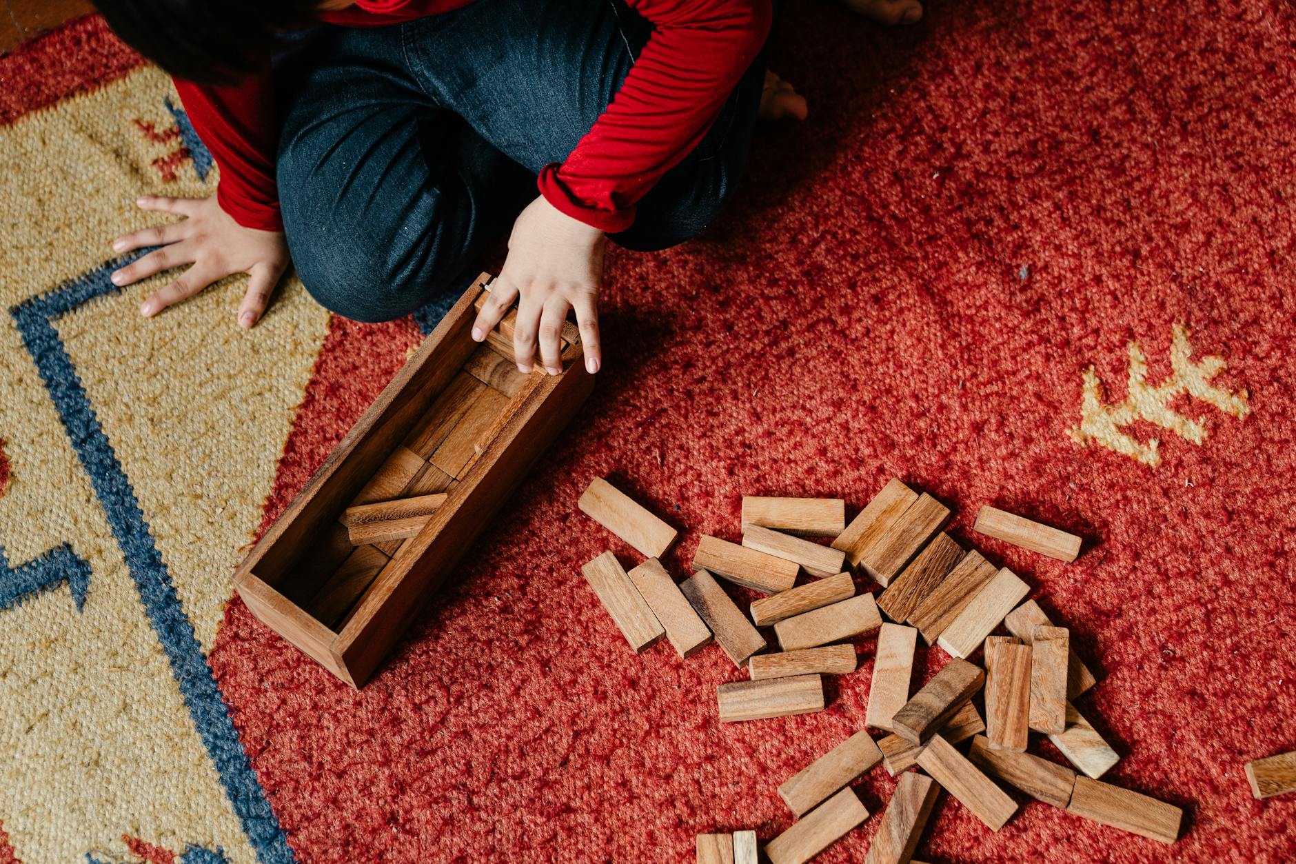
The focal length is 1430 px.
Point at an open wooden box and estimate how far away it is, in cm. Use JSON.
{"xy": [410, 457], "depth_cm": 96.3}
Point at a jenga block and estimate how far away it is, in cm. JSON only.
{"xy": [1125, 809], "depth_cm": 89.3}
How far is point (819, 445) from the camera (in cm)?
99.9
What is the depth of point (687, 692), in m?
0.944
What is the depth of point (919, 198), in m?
1.059
